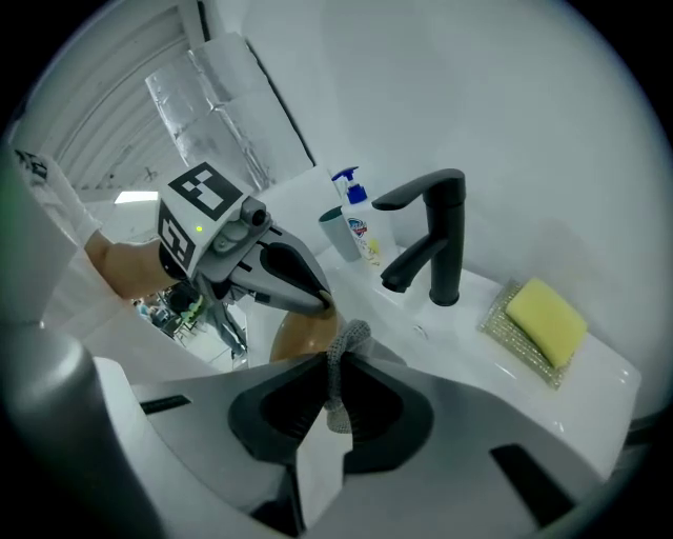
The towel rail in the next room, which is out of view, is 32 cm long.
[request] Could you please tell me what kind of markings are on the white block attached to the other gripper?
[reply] It has black-and-white square marker patterns on its faces.
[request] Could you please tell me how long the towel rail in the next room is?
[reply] It is 32 cm long.
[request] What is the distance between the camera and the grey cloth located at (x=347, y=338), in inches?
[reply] The depth is 4 inches.
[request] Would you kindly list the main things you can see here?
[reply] I can see two grippers, a black tap, a white sink, a pump bottle, a cup, a yellow sponge, a grey cloth and a brownish-orange item.
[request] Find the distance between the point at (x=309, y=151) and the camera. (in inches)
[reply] It's roughly 18 inches from the lens.
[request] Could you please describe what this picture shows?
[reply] A gripper holds a grey textured cloth over a white sink while a second gripper grasps a brownish-orange item beside it.
